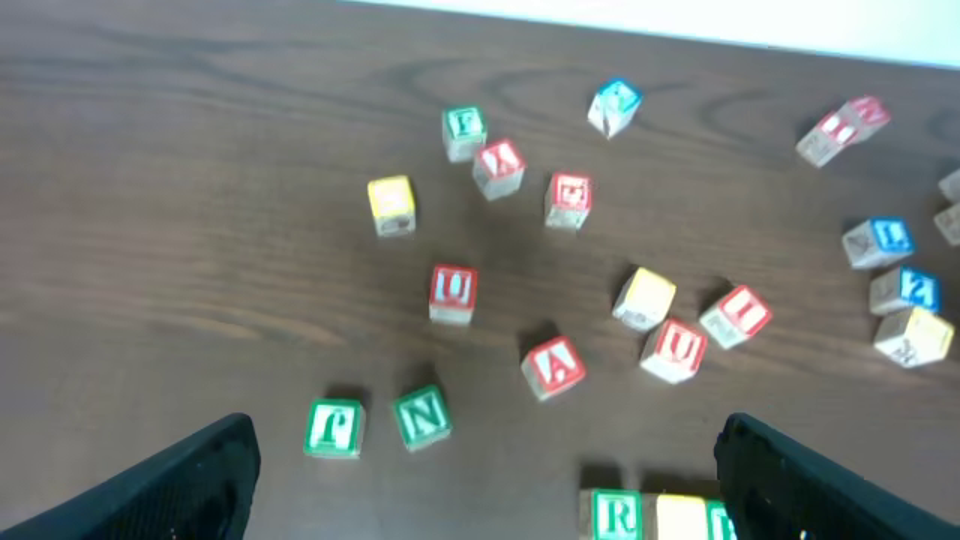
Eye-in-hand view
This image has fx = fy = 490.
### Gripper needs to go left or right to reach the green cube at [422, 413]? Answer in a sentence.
Relative to the end effector, the green cube at [422, 413] falls on the left.

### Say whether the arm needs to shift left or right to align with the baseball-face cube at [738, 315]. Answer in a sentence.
To bring the tool in line with the baseball-face cube at [738, 315], nudge it right.

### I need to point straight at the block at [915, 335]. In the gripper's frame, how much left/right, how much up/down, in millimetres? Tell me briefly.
Shift 315 millimetres right and 125 millimetres down.

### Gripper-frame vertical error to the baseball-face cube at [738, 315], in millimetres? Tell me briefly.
The gripper should go 108 millimetres down.

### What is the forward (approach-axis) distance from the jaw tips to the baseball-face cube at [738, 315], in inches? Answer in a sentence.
The along-axis distance from the fingertips to the baseball-face cube at [738, 315] works out to 8.9 inches.

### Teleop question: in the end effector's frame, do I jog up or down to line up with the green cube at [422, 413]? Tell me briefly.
You'd move down.

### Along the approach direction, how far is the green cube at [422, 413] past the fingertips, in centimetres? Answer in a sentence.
The green cube at [422, 413] lies ahead of the gripper tips, along the gripper axis, by 15.9 centimetres.

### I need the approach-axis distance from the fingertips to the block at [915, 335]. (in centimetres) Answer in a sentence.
The forward offset of the block at [915, 335] from the gripper's fingertips along the approach axis is 22.6 centimetres.

